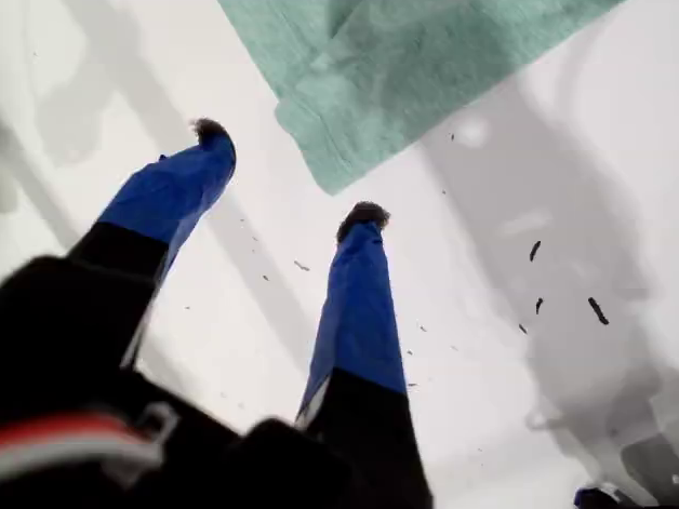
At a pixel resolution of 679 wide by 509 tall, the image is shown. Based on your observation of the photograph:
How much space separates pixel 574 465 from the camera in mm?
297

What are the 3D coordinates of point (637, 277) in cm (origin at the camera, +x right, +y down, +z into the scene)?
(12.6, 1.0, 22.8)

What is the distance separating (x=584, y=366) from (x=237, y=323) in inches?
8.49

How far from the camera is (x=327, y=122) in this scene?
0.26 metres

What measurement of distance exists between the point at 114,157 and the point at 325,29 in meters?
0.17

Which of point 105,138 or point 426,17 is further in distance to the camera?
point 105,138

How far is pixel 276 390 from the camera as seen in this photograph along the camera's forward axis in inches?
15.04

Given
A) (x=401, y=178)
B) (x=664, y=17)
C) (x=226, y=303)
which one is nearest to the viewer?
(x=664, y=17)

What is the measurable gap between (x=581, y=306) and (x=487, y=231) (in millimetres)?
55

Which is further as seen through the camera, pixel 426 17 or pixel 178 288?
pixel 178 288

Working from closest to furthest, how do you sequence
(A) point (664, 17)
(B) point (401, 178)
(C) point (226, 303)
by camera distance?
1. (A) point (664, 17)
2. (B) point (401, 178)
3. (C) point (226, 303)

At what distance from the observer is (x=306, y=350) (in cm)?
34.6

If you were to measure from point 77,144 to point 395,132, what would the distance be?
0.22 m

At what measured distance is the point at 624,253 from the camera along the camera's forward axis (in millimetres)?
226

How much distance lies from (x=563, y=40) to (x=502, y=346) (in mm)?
151

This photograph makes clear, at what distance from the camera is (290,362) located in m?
0.36

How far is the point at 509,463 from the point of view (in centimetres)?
31.9

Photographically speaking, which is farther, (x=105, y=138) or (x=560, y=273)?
(x=105, y=138)

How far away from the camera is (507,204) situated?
0.785 ft

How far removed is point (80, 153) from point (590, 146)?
0.30 m

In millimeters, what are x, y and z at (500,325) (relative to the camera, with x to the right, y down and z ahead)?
(82, 37, 273)

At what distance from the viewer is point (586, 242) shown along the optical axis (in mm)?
232

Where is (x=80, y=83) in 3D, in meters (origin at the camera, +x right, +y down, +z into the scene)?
(-0.153, -0.101, 0.316)
